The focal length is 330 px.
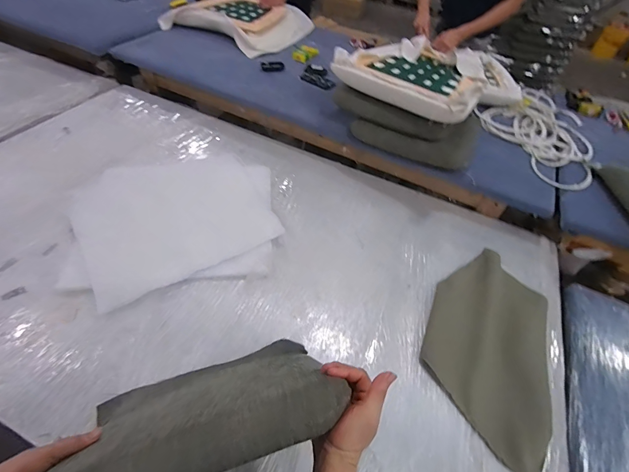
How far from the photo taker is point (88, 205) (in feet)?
3.536

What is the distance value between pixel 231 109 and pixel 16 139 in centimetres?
85.0

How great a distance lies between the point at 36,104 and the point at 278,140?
1.062 m

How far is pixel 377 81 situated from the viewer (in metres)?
1.114

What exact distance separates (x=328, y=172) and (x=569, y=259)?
3.036ft

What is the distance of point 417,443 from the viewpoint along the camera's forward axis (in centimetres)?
71.9

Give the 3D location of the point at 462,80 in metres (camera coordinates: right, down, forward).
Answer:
(0.547, -0.575, 1.208)

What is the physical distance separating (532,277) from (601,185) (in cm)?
48.3

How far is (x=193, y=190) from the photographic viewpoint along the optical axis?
1139 millimetres

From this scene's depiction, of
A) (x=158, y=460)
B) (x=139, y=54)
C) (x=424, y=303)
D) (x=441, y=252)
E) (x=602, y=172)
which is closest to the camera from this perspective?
(x=158, y=460)

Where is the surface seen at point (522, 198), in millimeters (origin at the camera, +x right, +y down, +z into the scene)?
(717, -129, 1130)

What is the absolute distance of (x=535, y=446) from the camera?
28.28 inches

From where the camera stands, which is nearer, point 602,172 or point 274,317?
point 274,317

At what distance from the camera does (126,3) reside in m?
2.020

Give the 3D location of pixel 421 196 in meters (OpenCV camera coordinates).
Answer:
(0.416, -0.154, 1.271)

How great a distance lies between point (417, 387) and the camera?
0.796 meters

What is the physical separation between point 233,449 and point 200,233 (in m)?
0.739

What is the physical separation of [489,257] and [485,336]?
0.966ft

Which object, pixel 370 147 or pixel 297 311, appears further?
pixel 370 147

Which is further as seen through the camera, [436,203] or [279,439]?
[436,203]

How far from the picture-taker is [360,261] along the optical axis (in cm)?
103.4

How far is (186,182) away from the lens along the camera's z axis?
1.172 metres

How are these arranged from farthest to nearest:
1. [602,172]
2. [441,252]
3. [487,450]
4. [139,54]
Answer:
[139,54], [602,172], [441,252], [487,450]
